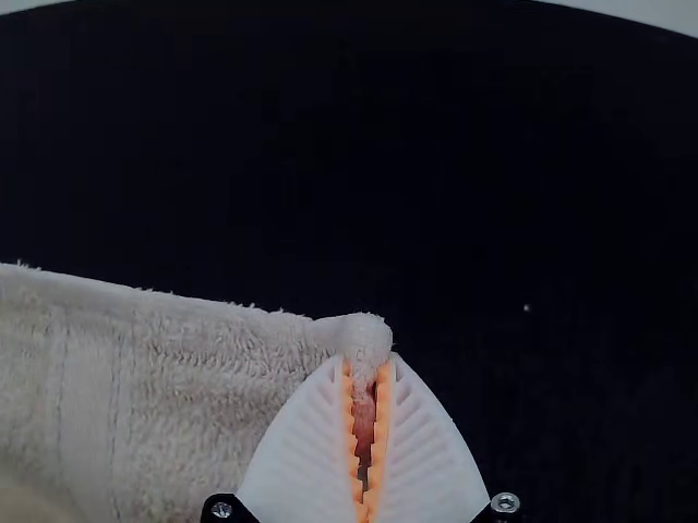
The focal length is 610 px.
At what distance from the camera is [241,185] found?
34.9 centimetres

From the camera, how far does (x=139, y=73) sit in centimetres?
44.0

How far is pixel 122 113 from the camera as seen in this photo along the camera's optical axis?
40.5 cm

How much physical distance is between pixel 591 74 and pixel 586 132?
85 millimetres

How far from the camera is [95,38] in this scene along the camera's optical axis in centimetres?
49.4

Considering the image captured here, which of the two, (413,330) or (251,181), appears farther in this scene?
(251,181)

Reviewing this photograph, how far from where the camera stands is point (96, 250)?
1.053ft

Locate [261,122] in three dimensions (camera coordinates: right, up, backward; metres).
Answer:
(-0.063, 0.100, -0.386)

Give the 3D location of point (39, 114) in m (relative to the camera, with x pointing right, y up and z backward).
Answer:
(-0.262, 0.131, -0.417)

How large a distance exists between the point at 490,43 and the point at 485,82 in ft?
0.208

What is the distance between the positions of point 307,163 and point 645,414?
240mm

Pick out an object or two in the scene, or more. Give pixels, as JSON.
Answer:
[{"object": "towel", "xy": [197, 381]}]

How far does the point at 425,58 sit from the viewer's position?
1.425 ft

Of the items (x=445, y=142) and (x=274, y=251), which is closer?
(x=274, y=251)

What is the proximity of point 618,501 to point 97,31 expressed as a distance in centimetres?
58.2

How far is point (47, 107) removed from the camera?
1.389 feet

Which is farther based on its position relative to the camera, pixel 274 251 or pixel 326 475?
pixel 274 251

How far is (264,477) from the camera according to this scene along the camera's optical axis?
0.088 meters
